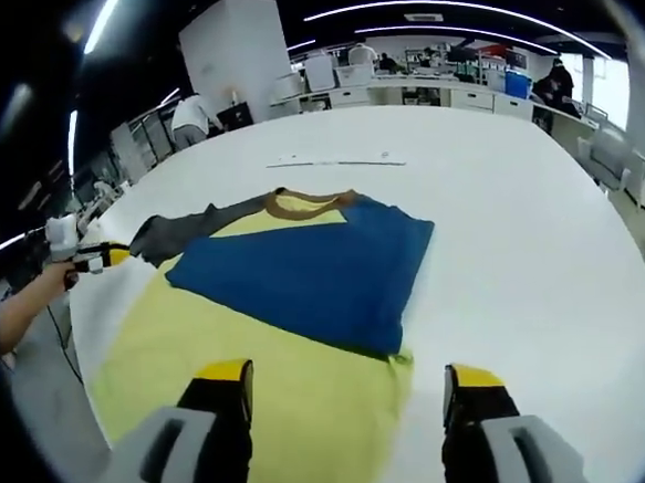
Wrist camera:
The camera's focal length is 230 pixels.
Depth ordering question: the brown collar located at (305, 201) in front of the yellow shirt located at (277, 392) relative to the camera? No
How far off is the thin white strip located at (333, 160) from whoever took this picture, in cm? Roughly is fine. 42 centimetres
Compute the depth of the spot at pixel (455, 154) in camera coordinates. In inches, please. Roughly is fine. 14 inches
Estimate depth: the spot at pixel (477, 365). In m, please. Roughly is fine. 0.12 metres
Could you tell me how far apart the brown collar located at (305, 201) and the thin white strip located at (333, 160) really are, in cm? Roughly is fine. 15 centimetres
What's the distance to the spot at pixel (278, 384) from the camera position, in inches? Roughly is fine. 6 inches
